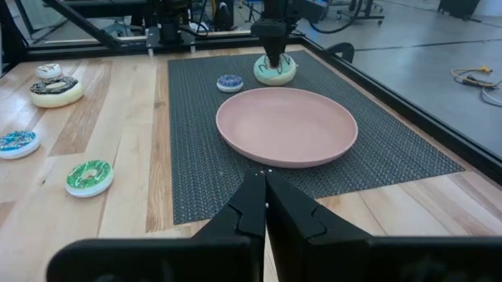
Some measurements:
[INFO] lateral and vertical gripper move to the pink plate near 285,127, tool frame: Right 6 centimeters and down 8 centimeters
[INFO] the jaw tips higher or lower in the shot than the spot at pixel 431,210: Higher
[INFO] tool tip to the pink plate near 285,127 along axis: 28 centimeters
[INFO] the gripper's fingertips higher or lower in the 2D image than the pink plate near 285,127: Lower
